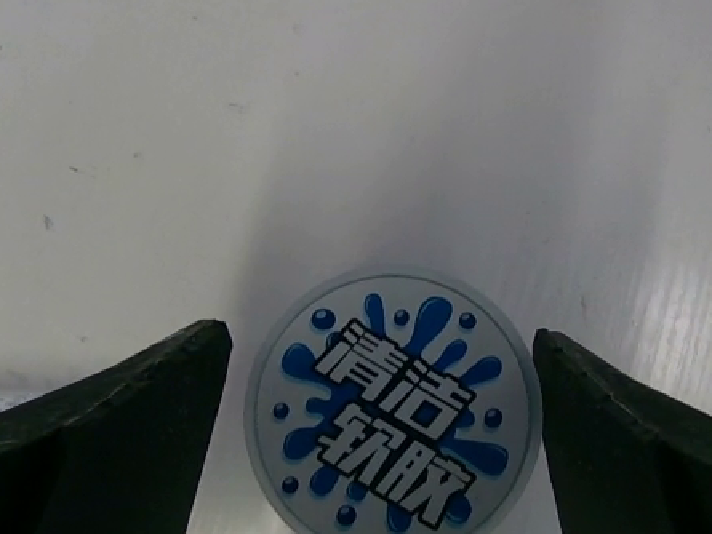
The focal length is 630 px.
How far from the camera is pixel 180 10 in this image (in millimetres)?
232

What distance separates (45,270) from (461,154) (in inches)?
5.68

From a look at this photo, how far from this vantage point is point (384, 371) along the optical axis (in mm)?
134

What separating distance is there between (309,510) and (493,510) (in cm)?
3.8

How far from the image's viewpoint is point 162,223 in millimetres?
215

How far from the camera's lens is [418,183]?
8.45 inches

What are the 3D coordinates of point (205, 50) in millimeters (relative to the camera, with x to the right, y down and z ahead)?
(-53, -77, 228)

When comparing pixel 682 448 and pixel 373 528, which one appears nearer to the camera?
pixel 682 448

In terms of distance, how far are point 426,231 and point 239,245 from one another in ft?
0.205

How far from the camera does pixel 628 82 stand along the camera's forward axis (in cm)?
22.0

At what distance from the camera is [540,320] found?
0.666 feet

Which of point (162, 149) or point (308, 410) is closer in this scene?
point (308, 410)

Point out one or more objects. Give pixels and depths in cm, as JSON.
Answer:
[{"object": "round grey-blue roll", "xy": [391, 418], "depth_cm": 13.2}]

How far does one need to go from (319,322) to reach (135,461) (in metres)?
0.047

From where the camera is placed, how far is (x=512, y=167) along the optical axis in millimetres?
215

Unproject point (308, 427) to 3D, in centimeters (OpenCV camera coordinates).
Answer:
(-1.0, 3.4, 13.2)

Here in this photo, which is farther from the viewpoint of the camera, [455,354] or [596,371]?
[455,354]

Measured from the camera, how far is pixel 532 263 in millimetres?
207
